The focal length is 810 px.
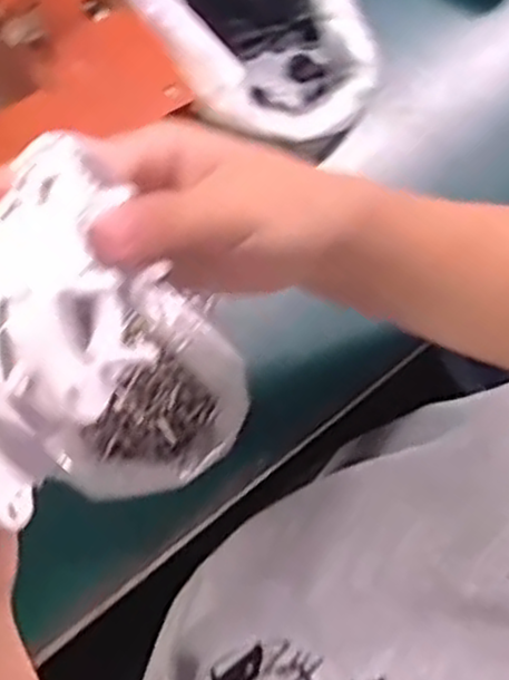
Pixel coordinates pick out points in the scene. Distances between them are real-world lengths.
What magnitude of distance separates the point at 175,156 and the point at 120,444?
6.25 inches

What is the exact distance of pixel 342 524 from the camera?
40.6 centimetres

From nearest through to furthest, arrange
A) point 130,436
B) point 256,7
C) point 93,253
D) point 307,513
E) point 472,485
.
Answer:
1. point 93,253
2. point 472,485
3. point 130,436
4. point 307,513
5. point 256,7

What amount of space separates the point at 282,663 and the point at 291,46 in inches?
13.88

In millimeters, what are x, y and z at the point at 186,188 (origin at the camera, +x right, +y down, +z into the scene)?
(-24, -53, 282)

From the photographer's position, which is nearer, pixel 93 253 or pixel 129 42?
pixel 93 253

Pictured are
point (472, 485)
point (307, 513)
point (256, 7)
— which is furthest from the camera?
point (256, 7)

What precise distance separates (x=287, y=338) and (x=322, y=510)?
0.09 meters

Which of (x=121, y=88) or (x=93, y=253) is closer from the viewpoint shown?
(x=93, y=253)

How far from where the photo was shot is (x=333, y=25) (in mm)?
505

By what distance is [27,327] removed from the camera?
21.9 centimetres

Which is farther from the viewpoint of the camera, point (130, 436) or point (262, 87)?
point (262, 87)

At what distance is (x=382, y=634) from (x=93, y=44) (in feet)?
0.99

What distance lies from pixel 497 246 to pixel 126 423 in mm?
187

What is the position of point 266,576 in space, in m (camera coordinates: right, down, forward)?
(0.003, 0.108, 0.422)

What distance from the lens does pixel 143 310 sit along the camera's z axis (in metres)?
0.40

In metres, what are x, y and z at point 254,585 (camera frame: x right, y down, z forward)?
(-0.003, 0.113, 0.424)

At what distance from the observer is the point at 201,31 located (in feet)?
1.44

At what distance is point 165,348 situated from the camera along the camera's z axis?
0.40 metres

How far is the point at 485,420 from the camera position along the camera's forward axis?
371 mm

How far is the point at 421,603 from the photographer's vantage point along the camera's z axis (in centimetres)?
33.2

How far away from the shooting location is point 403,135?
0.52 meters

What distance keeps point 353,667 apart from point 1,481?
0.14 metres
